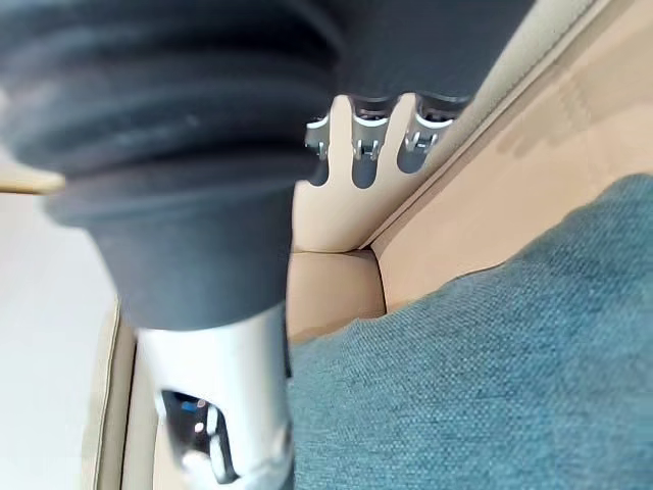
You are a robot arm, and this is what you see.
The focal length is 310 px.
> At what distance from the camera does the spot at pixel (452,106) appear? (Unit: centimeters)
The depth is 10.7 centimeters.
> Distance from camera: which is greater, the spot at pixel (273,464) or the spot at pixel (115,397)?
Looks like the spot at pixel (115,397).
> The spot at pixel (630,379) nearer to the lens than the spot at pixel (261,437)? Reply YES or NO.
NO.
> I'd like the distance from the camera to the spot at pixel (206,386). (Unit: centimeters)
The spot at pixel (206,386) sits about 6.4 centimeters away.
